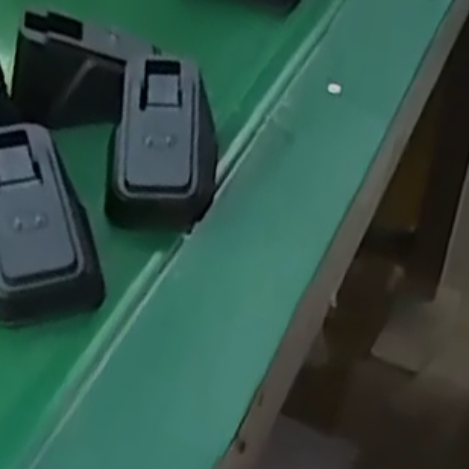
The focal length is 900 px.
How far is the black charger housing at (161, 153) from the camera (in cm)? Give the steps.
Endpoints: (171, 56), (156, 229)
Actual size: about 7.0 cm
Size in pixels = sqrt((171 - 156)^2 + (229 - 56)^2) = 174 px
Depth = focal length * actual size / size in pixels = 900 * 7.0 / 174 = 36.2 cm
